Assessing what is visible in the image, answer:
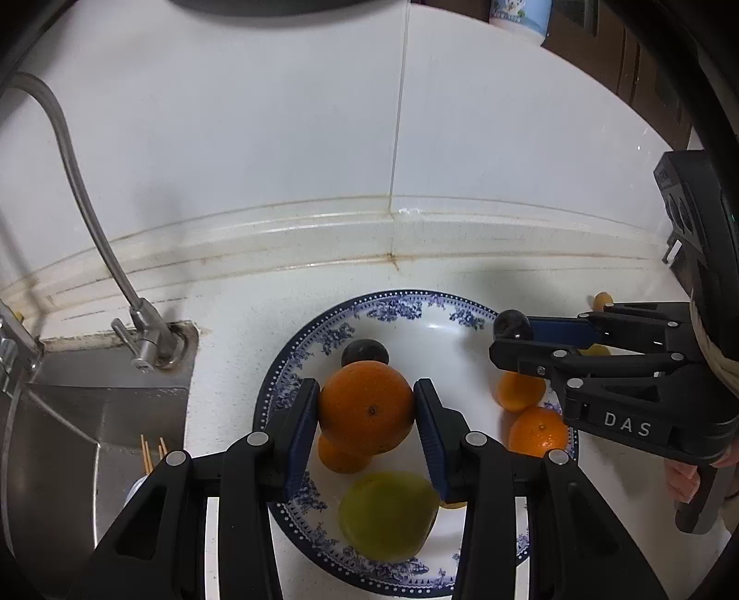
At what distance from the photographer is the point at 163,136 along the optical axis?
15.2 cm

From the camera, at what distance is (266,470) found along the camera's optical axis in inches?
2.70

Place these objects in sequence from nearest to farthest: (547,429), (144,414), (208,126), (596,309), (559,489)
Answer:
1. (559,489)
2. (547,429)
3. (208,126)
4. (144,414)
5. (596,309)

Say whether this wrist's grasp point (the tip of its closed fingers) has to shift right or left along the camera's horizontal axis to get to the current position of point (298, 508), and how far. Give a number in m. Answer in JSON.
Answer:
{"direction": "left", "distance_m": 0.035}

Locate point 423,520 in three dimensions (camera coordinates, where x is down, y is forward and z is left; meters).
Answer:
(0.091, 0.099, -0.025)

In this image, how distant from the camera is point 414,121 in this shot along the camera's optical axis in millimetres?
192

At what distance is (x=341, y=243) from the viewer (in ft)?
0.85

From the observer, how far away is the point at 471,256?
293 mm

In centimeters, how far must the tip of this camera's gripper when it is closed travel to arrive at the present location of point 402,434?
3.1

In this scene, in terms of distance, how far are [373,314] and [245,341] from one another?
0.338 ft

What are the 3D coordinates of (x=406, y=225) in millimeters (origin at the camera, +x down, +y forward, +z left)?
(-82, 256, -37)

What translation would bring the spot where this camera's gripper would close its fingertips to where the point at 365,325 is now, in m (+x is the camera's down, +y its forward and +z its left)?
(-0.026, 0.080, 0.000)

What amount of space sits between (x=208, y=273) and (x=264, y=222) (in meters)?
0.08

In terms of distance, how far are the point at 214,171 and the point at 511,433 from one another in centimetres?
29.3

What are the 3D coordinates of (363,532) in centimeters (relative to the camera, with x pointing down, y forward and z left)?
(9.2, 9.3, 0.1)

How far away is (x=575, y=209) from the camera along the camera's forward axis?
11.09 inches

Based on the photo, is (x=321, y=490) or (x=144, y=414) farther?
(x=144, y=414)

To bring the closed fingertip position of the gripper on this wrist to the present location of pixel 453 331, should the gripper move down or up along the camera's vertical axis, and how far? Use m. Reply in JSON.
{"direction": "up", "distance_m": 0.021}

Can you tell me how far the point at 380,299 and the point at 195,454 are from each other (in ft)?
0.59

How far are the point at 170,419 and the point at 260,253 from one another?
0.613 ft

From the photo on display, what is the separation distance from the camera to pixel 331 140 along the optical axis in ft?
0.64

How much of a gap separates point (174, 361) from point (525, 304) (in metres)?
0.33

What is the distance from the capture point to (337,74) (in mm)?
153

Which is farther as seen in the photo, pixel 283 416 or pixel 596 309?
pixel 596 309

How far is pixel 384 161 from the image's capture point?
0.714 feet

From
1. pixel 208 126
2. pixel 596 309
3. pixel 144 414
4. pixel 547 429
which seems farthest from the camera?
pixel 596 309

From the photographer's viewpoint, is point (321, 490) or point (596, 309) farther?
point (596, 309)
